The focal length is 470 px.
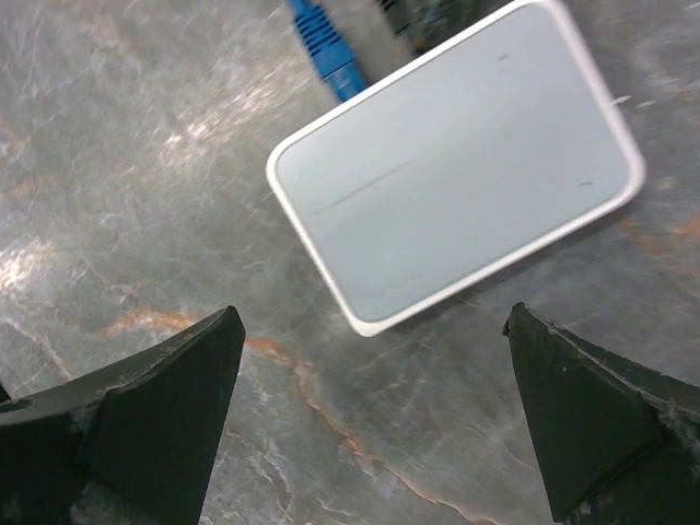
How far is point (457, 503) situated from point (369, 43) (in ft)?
0.579

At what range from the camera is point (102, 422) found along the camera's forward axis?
0.076m

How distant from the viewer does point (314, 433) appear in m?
0.188

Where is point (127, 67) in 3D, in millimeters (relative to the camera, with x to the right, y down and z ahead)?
(-83, -73, 182)

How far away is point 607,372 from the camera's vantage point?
91 millimetres

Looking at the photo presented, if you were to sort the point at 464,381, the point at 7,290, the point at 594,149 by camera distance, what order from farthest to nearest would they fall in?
the point at 7,290, the point at 464,381, the point at 594,149

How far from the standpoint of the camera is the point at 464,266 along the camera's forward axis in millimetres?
148

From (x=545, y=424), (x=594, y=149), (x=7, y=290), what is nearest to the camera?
(x=545, y=424)

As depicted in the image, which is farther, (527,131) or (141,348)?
(141,348)

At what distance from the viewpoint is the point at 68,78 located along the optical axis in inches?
7.32

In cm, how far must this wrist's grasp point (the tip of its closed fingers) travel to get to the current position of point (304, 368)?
5.0

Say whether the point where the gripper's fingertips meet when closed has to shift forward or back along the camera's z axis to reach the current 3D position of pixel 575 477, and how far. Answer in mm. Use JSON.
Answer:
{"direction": "back", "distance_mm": 51}

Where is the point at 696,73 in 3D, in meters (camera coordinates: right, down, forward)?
(0.117, -0.063, 0.151)

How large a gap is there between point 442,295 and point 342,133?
0.061m

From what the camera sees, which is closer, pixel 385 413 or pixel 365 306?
pixel 365 306

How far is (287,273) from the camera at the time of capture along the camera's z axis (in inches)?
7.15

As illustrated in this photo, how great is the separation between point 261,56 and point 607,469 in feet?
0.540

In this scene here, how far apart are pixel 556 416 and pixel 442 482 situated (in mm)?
89

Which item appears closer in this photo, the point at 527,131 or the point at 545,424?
the point at 545,424

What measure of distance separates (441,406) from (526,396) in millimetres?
53

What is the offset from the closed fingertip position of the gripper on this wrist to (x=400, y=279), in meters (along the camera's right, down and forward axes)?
(0.009, -0.012, 0.003)

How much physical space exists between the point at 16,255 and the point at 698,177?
0.850 feet

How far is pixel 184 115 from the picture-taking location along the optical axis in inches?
7.11

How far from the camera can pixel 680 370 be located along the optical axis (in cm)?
16.3

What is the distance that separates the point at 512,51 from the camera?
0.460 feet

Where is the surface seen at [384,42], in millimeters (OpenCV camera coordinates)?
(12, -78, 166)

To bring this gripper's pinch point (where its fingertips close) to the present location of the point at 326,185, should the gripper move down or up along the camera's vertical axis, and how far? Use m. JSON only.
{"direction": "up", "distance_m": 0.042}
